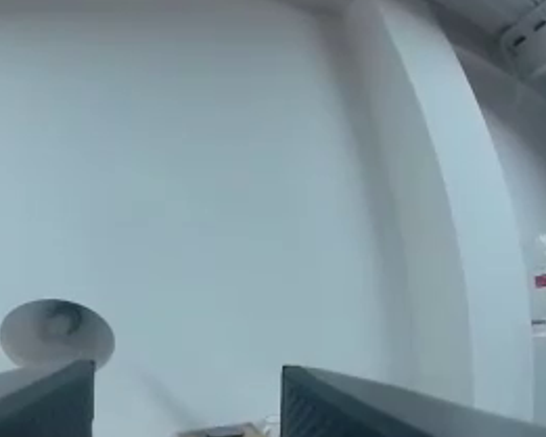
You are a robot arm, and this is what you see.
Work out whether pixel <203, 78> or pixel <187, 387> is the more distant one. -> pixel <203, 78>
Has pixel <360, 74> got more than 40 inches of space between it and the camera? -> yes
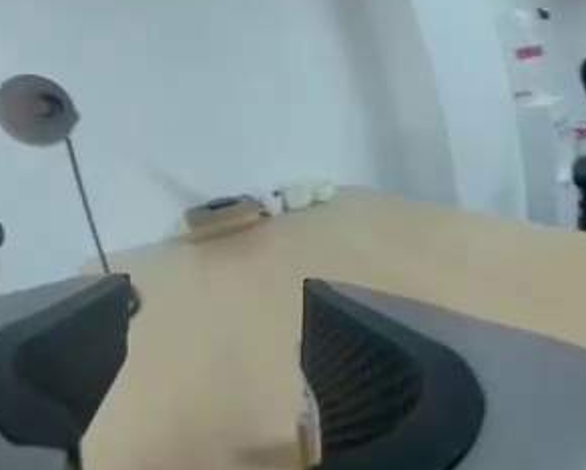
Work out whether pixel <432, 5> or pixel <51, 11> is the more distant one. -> pixel <432, 5>
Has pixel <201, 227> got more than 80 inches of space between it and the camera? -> no
